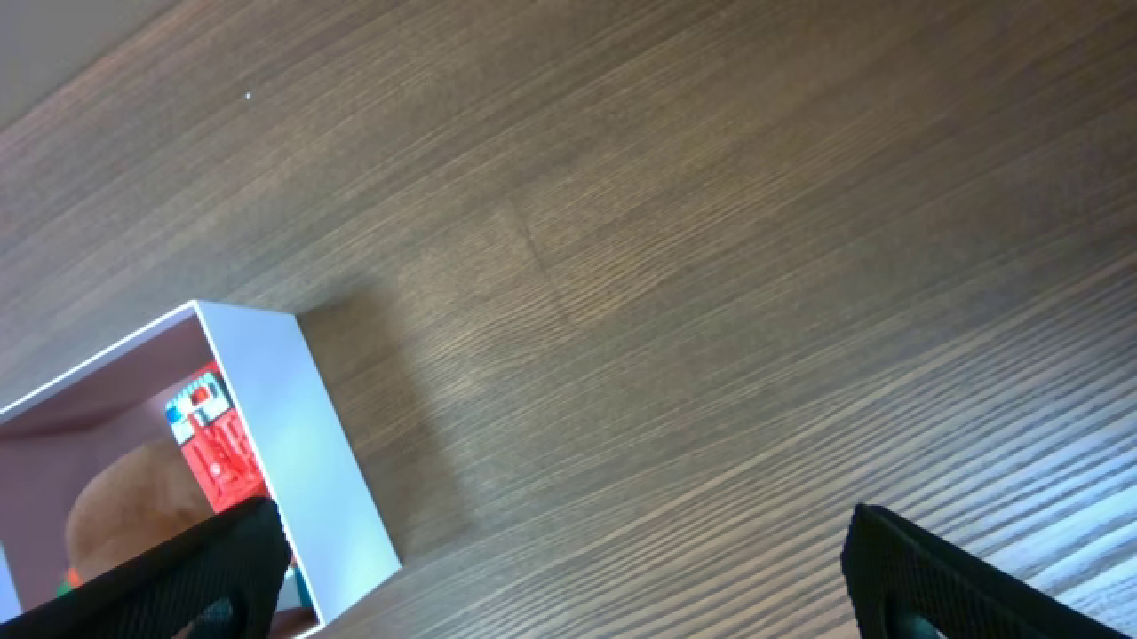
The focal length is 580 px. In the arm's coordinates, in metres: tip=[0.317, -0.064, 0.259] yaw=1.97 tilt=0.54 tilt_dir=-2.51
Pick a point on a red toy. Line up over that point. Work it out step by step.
Red toy: pixel (203, 418)
Spot straight below the gripper: (625, 416)
Error right in the image ≈ -0.244 m
Error up in the image ≈ -0.001 m
Image right, in the arm's axes = (cos(yaw), sin(yaw)) = (cos(1.97), sin(1.97)) = (-0.389, 0.921)
Image up, in the arm's axes = (-sin(yaw), cos(yaw)) = (-0.921, -0.389)
Move = error right · image right + error up · image up = -0.244 · (-0.389, 0.921) + (-0.001) · (-0.921, -0.389) = (0.096, -0.224) m
Goal = tip + move = (0.317, -0.064) + (0.096, -0.224) = (0.413, -0.288) m
Length of the move = √(0.096² + (-0.224)²) = 0.244 m
Lined up to begin with (within 0.02 m)? 0.244 ≥ 0.02, so no
